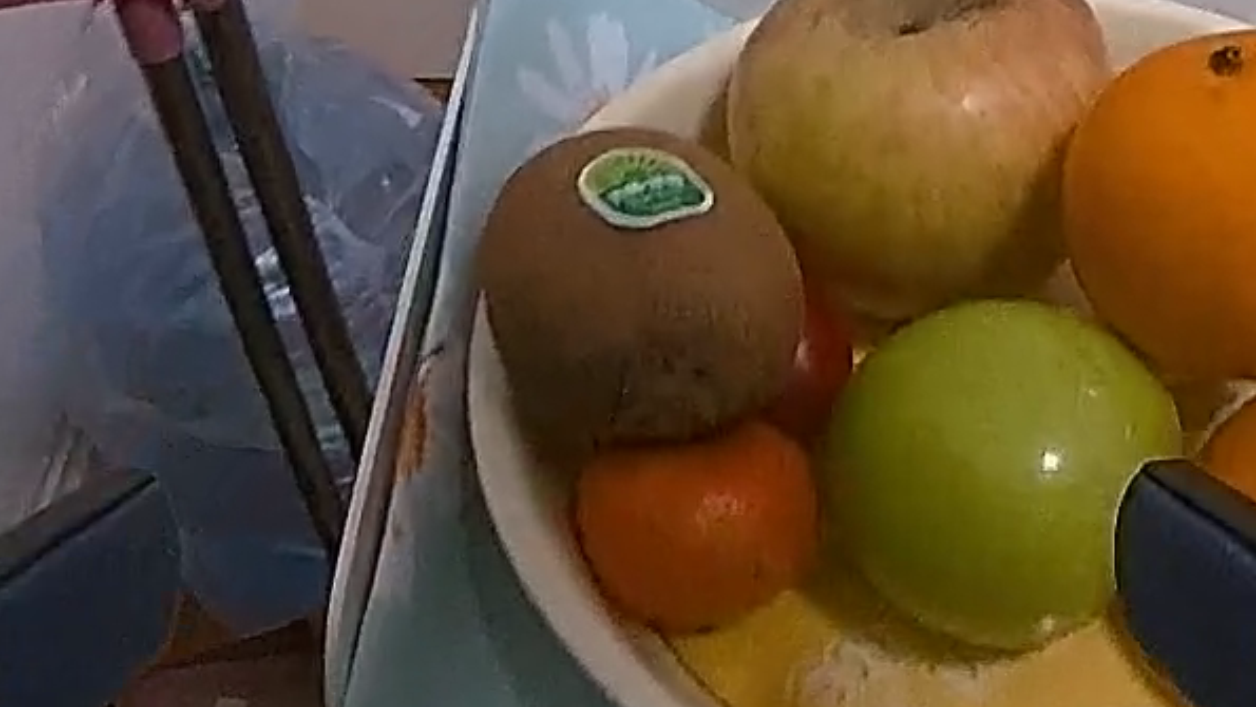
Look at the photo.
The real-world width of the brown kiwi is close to 1.9 inches.
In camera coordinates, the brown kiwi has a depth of 9.2 inches.
